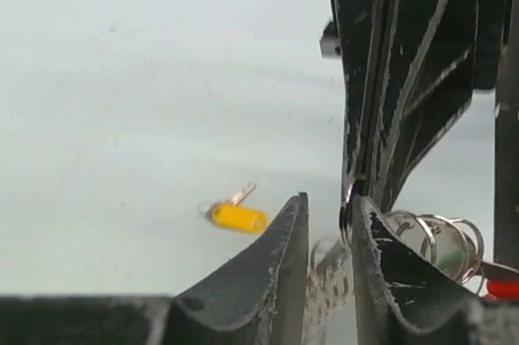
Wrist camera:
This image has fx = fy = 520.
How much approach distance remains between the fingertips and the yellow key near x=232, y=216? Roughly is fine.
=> 16 centimetres.
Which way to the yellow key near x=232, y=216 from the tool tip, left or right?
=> Left.
